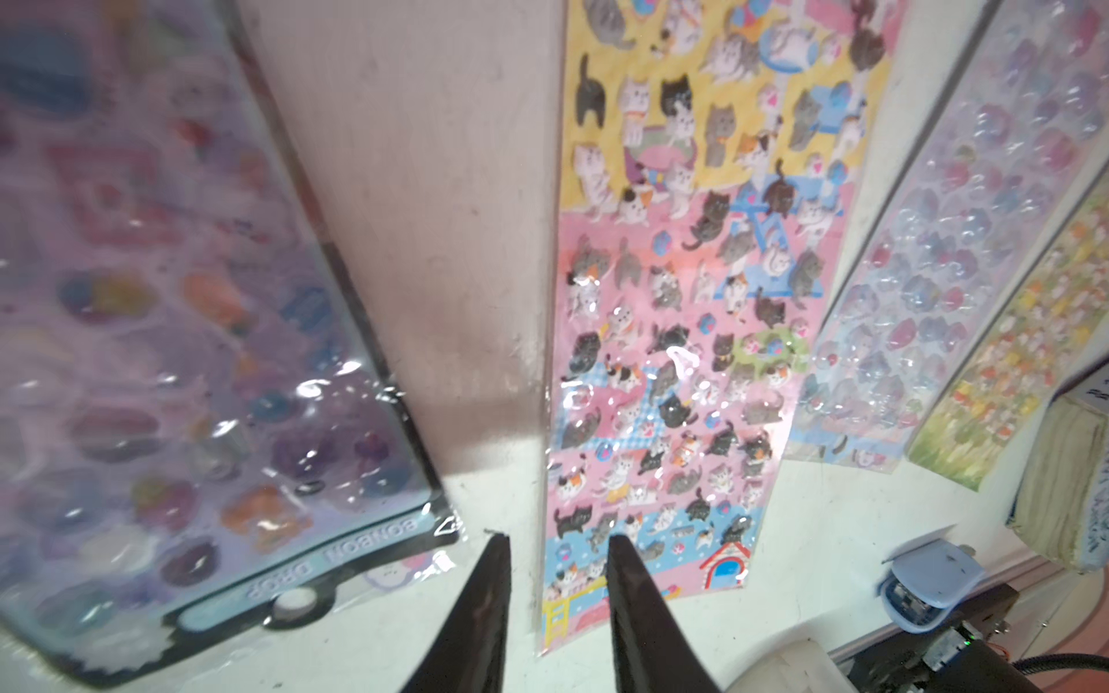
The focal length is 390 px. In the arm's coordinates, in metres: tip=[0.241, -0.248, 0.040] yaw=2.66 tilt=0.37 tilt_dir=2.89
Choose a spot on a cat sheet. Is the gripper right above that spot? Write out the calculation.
Cat sheet: at (722, 102)
Going straight down, the gripper lands at: (524, 482)
Error right in the image: about 0.054 m
Error up in the image: about 0.097 m
Image right, in the arm's axes = (cos(yaw), sin(yaw)) = (cos(2.66), sin(2.66)) = (-0.886, 0.463)
Image up, in the arm's axes = (-sin(yaw), cos(yaw)) = (-0.463, -0.886)
Move = error right * image right + error up * image up = 0.054 * (-0.886, 0.463) + 0.097 * (-0.463, -0.886) = (-0.093, -0.061) m
New position = tip + move = (0.241, -0.248) + (-0.093, -0.061) = (0.148, -0.309) m
Distance to move = sqrt((-0.093)^2 + (-0.061)^2) = 0.111 m
Lined up (within 0.02 m)? 0.111 >= 0.02, so no
